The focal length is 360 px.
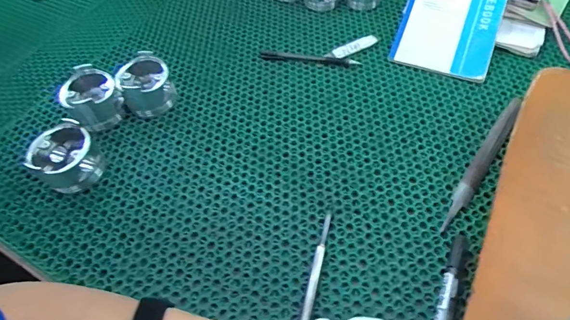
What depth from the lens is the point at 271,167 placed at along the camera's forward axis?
455 mm

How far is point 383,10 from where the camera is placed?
0.622m

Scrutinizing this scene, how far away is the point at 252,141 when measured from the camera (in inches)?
18.75

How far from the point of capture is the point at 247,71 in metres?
0.553

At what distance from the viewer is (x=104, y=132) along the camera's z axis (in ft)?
1.557

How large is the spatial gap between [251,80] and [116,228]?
0.897ft

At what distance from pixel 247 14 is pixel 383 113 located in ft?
1.022

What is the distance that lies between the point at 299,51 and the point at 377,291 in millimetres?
377

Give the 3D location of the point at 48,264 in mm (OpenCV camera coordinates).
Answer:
(-251, 110, 386)

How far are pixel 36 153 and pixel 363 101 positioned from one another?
0.411m

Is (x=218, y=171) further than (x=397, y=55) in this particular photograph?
No

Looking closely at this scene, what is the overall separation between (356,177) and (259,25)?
0.336 metres

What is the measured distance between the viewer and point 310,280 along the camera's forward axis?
0.368 metres

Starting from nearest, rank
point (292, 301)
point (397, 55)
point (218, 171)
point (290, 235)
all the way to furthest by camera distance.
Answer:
1. point (292, 301)
2. point (290, 235)
3. point (218, 171)
4. point (397, 55)

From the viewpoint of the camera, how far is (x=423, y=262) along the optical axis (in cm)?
38.2

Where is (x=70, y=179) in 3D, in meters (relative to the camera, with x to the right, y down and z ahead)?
(-0.249, 0.023, 0.423)

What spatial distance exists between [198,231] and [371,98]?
0.968 ft

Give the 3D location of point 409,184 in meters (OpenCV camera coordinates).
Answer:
(0.149, 0.030, 0.435)

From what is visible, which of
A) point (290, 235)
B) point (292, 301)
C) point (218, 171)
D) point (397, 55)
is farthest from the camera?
point (397, 55)

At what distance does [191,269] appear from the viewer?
385 millimetres

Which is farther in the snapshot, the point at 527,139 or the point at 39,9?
the point at 39,9

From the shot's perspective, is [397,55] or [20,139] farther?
[397,55]

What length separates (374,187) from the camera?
17.11 inches
